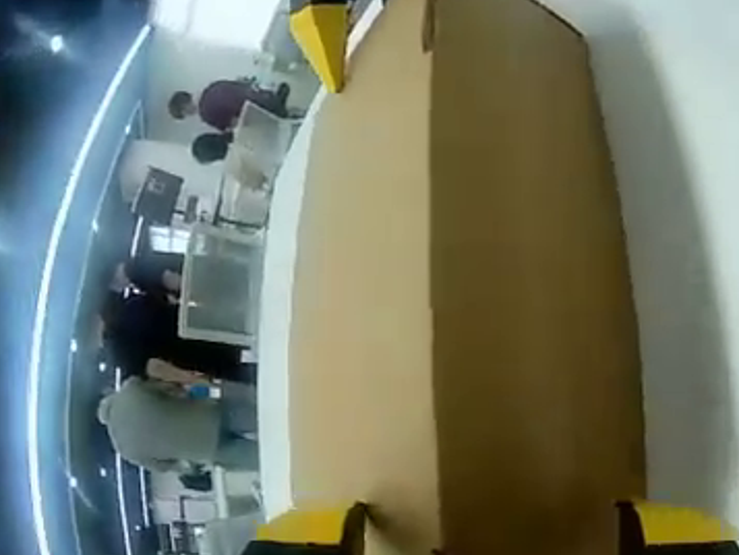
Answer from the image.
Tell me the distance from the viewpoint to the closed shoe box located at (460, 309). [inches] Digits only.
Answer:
3.8
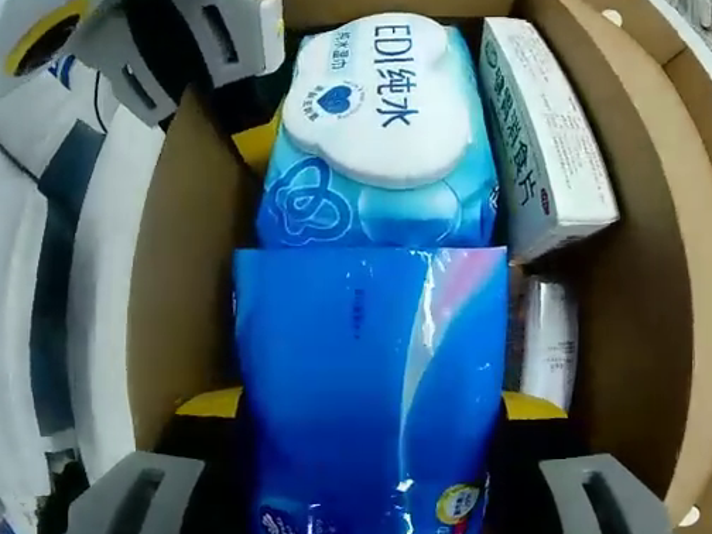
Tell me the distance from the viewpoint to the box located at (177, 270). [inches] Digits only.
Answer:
3.5
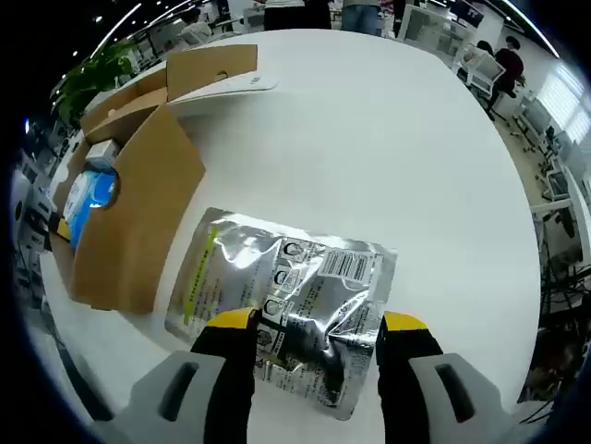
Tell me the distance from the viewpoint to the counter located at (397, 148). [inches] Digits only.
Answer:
7.2
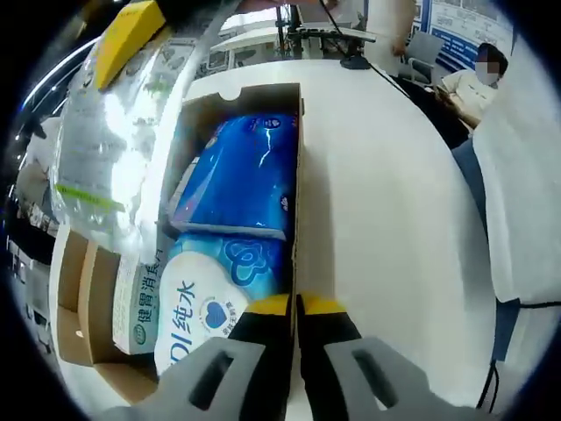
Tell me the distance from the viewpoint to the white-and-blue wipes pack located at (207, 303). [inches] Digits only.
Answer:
3.5
